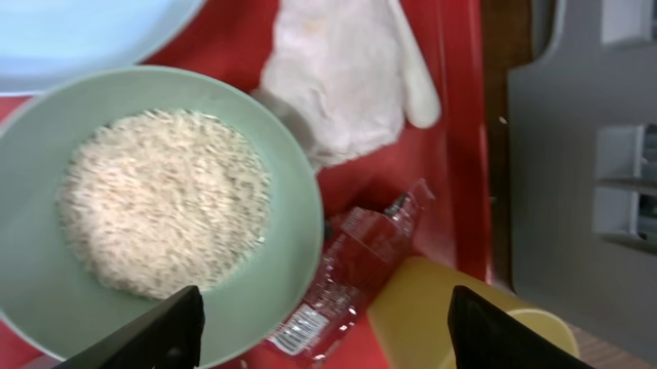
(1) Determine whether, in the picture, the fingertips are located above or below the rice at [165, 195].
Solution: below
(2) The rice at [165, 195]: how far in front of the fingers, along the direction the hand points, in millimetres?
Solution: 61
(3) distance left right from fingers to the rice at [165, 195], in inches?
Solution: 2.9 to the left
